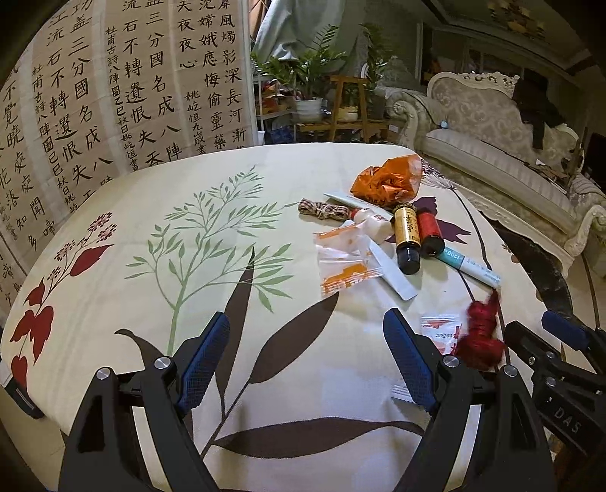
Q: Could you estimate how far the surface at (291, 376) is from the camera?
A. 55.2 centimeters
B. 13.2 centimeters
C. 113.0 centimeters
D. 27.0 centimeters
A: B. 13.2 centimeters
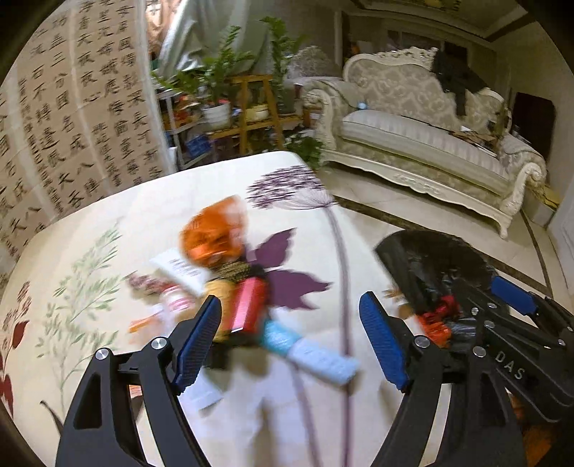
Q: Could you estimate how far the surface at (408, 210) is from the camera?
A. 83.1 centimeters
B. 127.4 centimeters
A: B. 127.4 centimeters
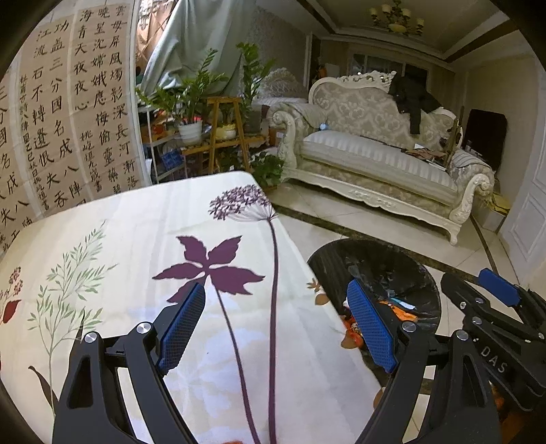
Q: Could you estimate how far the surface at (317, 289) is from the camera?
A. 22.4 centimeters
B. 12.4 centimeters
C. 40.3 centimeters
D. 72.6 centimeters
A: A. 22.4 centimeters
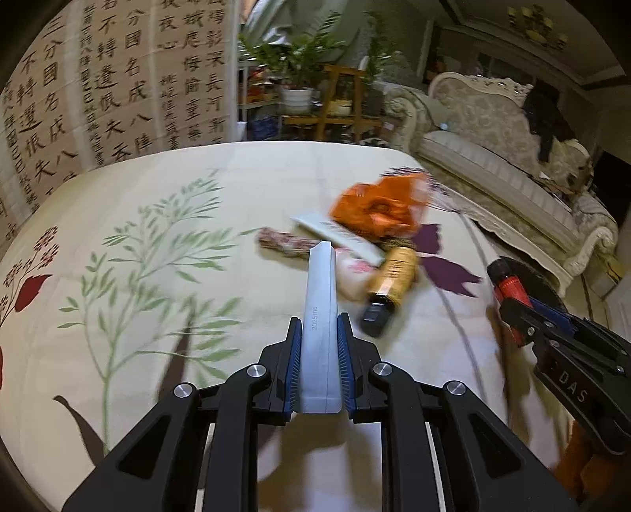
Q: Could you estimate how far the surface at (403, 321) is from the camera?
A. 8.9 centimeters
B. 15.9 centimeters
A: B. 15.9 centimeters
